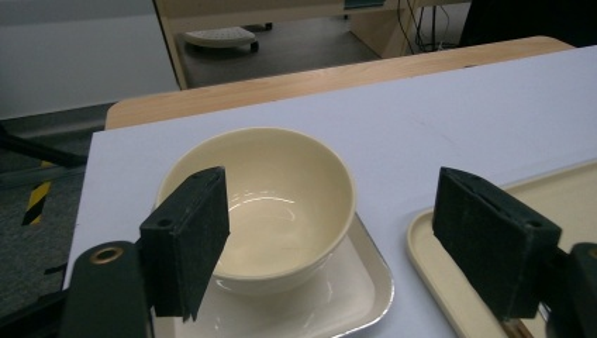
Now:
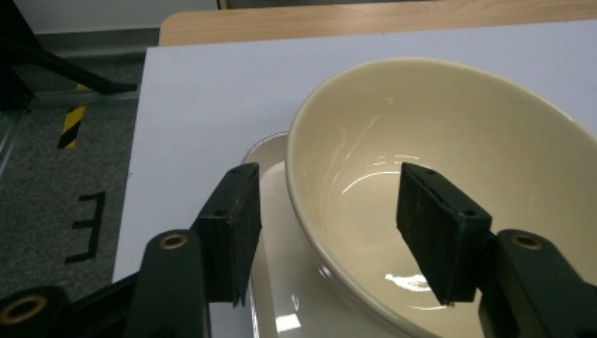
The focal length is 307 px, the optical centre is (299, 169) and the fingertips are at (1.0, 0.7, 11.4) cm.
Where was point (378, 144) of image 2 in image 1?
[243, 181]
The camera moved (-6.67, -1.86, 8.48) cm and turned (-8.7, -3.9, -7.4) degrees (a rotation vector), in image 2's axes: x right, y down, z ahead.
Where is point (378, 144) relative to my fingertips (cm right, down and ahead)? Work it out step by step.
Match in image 1: (243, 181)
Lens distortion: small
Without the rotation = (243, 181) rotated by (8.7, 3.9, 7.4) degrees = (266, 128)
Shift in x = 266 - 378 = -112 px
Pixels from centre = 266 - 299 = -33 px
Depth = (focal length × move right - pixels from centre × move ahead) / shift = (307 × (-6.67) - (-33) × 8.48) / (-112) = (-2047.69 - (-279.84)) / (-112) = -1767.85 / (-112) = 15.8 cm
Right of the camera = (x - centre x) × depth / focal length = (378 - 299) × 15.8 / 307 = 4.1 cm
Down from the camera = (y - centre y) × depth / focal length = (144 - 169) × 15.8 / 307 = -1.3 cm
Offset = (right, down, depth) - fingertips = (4.1, -1.3, 15.8) - (1.0, 0.7, 11.4) = (3.1, -2.0, 4.4) cm
If I closed now, would that point be between the fingertips? no
